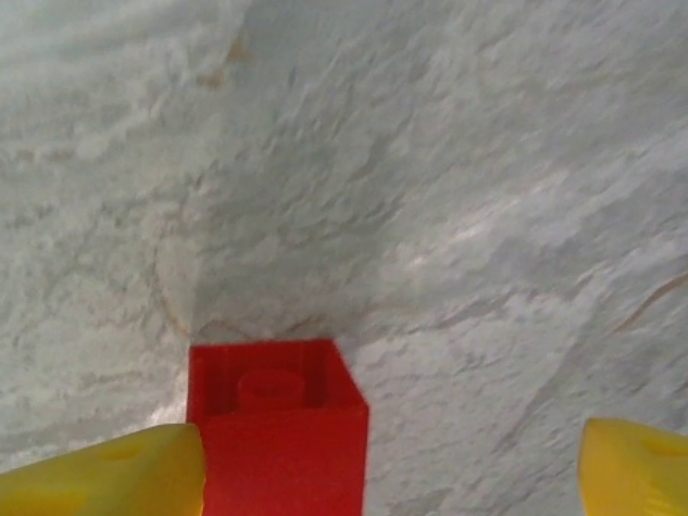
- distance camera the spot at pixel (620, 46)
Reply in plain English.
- The z-distance from the camera to the spot at pixel (620, 46) is 5 in.
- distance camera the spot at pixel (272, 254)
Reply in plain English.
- The z-distance from the camera to the spot at pixel (272, 254) is 5 in.
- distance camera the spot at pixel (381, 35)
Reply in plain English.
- The z-distance from the camera to the spot at pixel (381, 35) is 5 in.
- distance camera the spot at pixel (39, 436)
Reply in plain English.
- The z-distance from the camera to the spot at pixel (39, 436) is 5 in.
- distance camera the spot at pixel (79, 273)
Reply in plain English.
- The z-distance from the camera to the spot at pixel (79, 273) is 5 in.
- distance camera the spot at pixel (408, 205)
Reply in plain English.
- The z-distance from the camera to the spot at pixel (408, 205) is 5 in.
